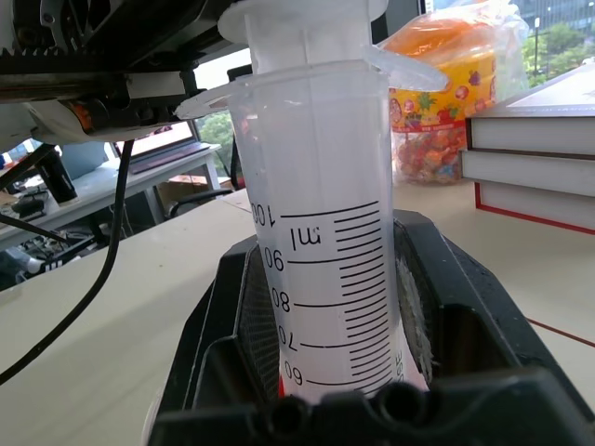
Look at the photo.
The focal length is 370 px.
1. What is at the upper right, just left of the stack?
It is a clear plastic bag with a bright orange and yellow label, filled with small colorful items.
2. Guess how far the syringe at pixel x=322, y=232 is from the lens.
0.075 meters or so.
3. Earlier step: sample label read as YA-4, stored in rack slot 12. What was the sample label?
The sample label was YA-4.
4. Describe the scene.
A black gripper holds a large translucent plastic syringe above a pale tabletop. Behind it are a colorful bag of wrapped items and a stack of books or boxes, with a black cable on the left. Farther back are another desk with a laptop and windows showing greenery outside.
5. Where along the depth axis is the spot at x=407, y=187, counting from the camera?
Close to 0.491 meters.
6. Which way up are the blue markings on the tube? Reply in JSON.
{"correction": "the markings are black, not blue", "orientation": "upside down"}
